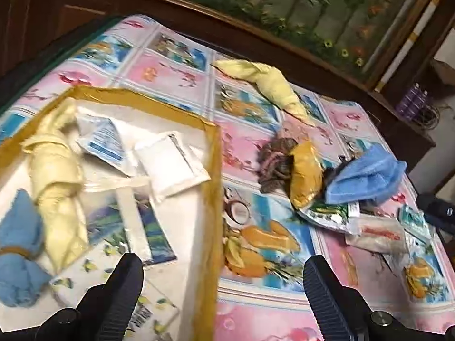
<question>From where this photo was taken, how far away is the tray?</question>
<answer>Looking through the camera, the tray is about 10 inches away.</answer>
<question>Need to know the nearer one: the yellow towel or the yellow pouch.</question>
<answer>In the depth comparison of the yellow towel and the yellow pouch, the closer one is the yellow pouch.</answer>
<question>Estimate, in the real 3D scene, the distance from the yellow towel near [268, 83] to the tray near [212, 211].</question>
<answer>The 3D distance between the yellow towel and the tray comes to 16 inches.</answer>
